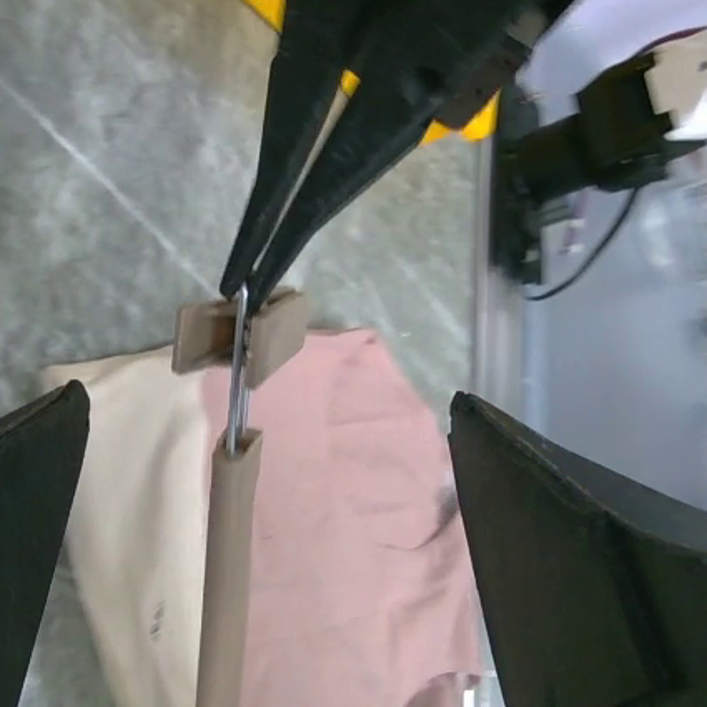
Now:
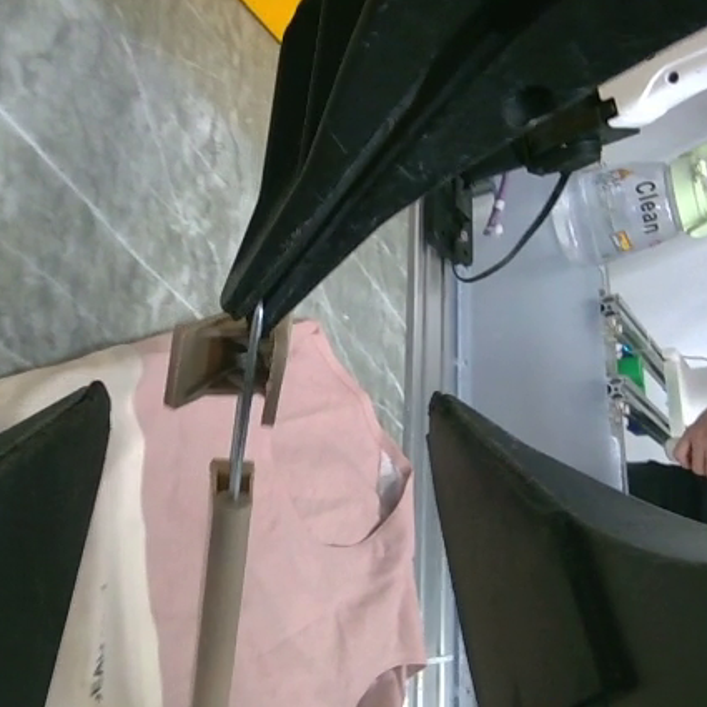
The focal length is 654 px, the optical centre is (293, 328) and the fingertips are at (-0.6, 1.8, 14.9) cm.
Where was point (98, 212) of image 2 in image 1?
[167, 243]
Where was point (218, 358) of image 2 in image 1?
[225, 335]
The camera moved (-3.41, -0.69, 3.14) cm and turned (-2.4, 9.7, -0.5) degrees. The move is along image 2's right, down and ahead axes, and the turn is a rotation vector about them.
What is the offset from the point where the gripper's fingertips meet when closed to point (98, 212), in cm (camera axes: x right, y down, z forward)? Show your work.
In image 1: (167, 243)
Lens distortion: small
Corrected for the turn = (167, 243) rotated by (2.4, -9.7, 0.5) degrees = (47, 208)
Shift in x = 47 - 98 = -51 px
Pixels from centre = 47 - 293 = -246 px
Depth = (focal length * move right - pixels from centre * move ahead) / shift = (654 * (-3.41) - (-246) * 3.14) / (-51) = (-2230.14 - (-772.44)) / (-51) = -1457.7 / (-51) = 28.6 cm
Right of the camera = (x - centre x) * depth / focal length = (98 - 293) * 28.6 / 654 = -8.5 cm
Down from the camera = (y - centre y) * depth / focal length = (212 - 328) * 28.6 / 654 = -5.1 cm
Offset = (right, down, depth) - fingertips = (-8.5, -5.1, 28.6) - (-0.6, 1.8, 14.9) = (-7.9, -6.9, 13.7) cm
Is that point where the fingertips would close? no
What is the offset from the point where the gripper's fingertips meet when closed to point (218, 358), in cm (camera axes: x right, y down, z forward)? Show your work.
In image 1: (225, 335)
Lens distortion: small
Corrected for the turn = (225, 335) rotated by (2.4, -9.7, 0.5) degrees = (110, 306)
Shift in x = 110 - 218 = -108 px
Pixels from centre = 110 - 293 = -183 px
Depth = (focal length * move right - pixels from centre * move ahead) / shift = (654 * (-3.41) - (-183) * 3.14) / (-108) = (-2230.14 - (-574.62)) / (-108) = -1655.52 / (-108) = 15.3 cm
Right of the camera = (x - centre x) * depth / focal length = (218 - 293) * 15.3 / 654 = -1.8 cm
Down from the camera = (y - centre y) * depth / focal length = (358 - 328) * 15.3 / 654 = 0.7 cm
Offset = (right, down, depth) - fingertips = (-1.8, 0.7, 15.3) - (-0.6, 1.8, 14.9) = (-1.2, -1.1, 0.4) cm
Is that point where the fingertips would close? maybe
